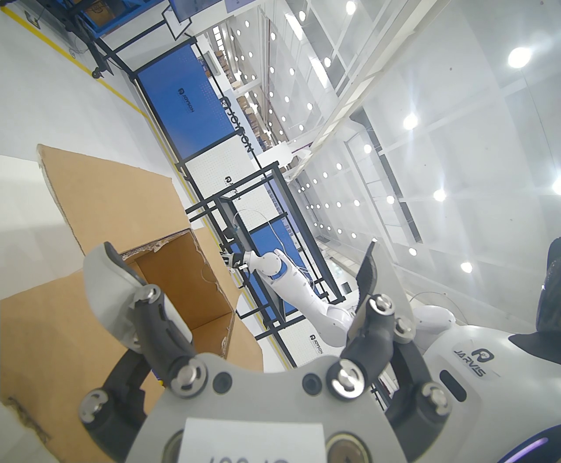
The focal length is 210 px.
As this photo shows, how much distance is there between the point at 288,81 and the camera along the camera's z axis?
556.0 centimetres

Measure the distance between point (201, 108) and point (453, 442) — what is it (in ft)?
12.159

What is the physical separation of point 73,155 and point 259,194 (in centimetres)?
300.1

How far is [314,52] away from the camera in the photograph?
457.1 cm

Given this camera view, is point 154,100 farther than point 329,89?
No

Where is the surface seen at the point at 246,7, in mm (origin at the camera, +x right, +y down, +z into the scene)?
(-309, -3183, 2721)

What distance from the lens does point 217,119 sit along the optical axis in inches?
118.85

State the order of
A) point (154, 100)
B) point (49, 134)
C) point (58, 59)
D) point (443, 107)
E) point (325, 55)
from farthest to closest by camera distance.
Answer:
point (325, 55), point (443, 107), point (154, 100), point (58, 59), point (49, 134)

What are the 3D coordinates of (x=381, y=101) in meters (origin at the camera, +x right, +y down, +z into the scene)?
(2.541, -2.990, 4.546)

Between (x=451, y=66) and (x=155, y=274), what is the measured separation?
5.459 metres

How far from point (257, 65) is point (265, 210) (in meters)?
4.769

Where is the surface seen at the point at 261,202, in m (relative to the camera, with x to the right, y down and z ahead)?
(-0.103, -0.492, 3.186)

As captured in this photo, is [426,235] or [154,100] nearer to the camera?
[154,100]

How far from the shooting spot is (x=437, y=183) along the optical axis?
4377 millimetres

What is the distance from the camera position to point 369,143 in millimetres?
5219

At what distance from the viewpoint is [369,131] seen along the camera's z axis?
5.168 meters

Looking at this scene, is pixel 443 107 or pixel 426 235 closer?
pixel 443 107

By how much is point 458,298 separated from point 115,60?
793.6cm

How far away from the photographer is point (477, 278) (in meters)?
4.457

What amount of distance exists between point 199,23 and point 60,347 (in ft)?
12.812

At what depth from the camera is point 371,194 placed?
5779 mm

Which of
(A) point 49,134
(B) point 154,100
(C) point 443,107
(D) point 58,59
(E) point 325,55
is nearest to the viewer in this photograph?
(A) point 49,134

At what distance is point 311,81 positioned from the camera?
4.917 m
